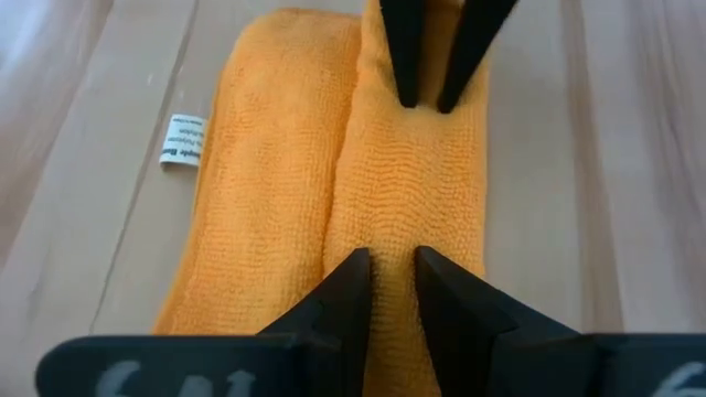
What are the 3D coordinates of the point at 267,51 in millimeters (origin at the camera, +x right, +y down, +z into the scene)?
(-36, -61, 143)

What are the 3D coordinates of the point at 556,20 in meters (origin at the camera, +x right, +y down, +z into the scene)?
(0.082, -0.074, 0.144)

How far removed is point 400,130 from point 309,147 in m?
0.033

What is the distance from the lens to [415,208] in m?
0.114

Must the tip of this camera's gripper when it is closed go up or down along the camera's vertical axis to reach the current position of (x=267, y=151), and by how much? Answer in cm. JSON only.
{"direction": "up", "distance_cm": 3.7}

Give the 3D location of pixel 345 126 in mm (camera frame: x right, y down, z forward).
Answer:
(-4, -28, 132)

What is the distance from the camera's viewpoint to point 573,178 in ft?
0.409

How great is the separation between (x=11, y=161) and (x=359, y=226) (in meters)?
0.149

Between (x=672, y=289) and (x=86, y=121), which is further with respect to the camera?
(x=86, y=121)

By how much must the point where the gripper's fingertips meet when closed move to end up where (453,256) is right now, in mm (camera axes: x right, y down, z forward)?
(20, -2, 2)

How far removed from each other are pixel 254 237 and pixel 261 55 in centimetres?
7.4

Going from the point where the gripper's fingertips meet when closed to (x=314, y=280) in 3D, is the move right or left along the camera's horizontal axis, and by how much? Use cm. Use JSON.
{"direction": "left", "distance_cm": 2.3}

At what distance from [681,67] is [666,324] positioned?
0.096 m

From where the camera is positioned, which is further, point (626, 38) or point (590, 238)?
point (626, 38)

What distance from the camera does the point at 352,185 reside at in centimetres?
11.9

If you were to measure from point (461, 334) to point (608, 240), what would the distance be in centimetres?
8.1

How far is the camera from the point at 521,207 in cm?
12.3

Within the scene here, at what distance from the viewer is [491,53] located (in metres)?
0.142

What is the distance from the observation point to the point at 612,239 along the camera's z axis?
11.7 cm

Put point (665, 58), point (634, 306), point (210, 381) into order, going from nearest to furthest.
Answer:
point (210, 381), point (634, 306), point (665, 58)

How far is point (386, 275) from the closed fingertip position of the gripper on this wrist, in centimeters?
0.3

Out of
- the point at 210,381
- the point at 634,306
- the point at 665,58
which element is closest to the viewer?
the point at 210,381

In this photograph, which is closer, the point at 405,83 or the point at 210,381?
the point at 210,381

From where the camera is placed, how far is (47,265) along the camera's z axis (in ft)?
0.431

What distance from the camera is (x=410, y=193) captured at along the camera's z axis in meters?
0.116

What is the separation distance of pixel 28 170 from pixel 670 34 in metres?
0.262

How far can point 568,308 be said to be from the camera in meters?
0.112
